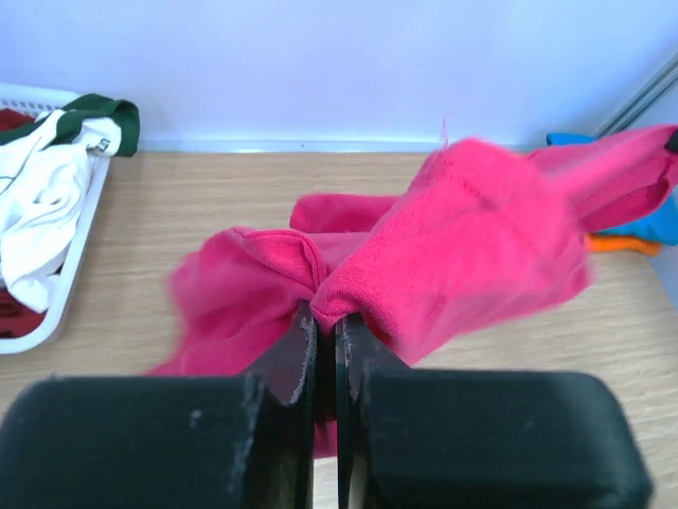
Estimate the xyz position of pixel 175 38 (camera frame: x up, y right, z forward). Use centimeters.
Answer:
(28.2, -21.3, 53.3)

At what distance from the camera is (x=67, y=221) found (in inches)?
17.86

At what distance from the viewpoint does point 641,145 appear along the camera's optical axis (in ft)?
0.824

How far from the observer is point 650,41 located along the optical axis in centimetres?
68.6

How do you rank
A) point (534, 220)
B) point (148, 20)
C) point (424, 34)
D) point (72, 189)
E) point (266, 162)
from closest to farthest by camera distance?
point (534, 220)
point (72, 189)
point (148, 20)
point (424, 34)
point (266, 162)

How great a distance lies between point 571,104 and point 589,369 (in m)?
0.492

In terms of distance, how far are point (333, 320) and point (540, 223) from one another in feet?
0.315

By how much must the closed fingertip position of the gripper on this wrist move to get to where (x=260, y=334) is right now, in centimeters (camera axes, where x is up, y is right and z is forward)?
(-1.0, -2.5, 0.1)

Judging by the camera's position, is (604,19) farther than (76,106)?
Yes

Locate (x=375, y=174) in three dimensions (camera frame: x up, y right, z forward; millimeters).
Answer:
(143, 62, 725)

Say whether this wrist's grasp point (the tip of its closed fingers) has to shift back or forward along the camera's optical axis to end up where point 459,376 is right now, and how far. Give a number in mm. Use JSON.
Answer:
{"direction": "back", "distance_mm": 115}

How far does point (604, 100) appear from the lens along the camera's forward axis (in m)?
0.790

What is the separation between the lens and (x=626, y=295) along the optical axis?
27.95 inches

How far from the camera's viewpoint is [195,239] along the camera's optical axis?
0.599m

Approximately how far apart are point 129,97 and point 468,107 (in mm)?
556

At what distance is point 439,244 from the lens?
0.136 metres

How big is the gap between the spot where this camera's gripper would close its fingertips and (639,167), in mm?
221

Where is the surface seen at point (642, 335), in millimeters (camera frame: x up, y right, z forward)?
(-129, 498, 676)

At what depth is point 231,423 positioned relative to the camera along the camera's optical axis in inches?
1.26

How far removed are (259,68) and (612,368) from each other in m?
0.697

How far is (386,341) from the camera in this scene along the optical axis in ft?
0.416

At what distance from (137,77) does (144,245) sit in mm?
232

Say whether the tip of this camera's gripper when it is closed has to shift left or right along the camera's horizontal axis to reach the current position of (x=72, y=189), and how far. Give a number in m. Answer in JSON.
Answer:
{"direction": "left", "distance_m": 0.284}

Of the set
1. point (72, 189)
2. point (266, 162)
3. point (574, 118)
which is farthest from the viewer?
point (574, 118)

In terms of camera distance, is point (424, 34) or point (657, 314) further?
point (657, 314)

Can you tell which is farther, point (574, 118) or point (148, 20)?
point (574, 118)
